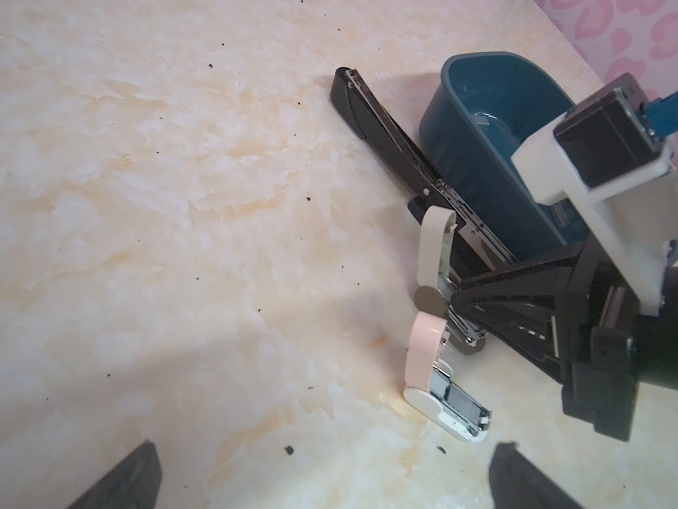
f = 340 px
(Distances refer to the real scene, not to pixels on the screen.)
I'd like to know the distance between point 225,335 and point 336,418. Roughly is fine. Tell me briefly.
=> Approximately 3 inches.
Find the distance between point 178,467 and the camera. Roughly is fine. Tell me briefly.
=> It's about 7 inches away.
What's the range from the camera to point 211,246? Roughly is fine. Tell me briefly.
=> The camera is 9 inches from point 211,246.
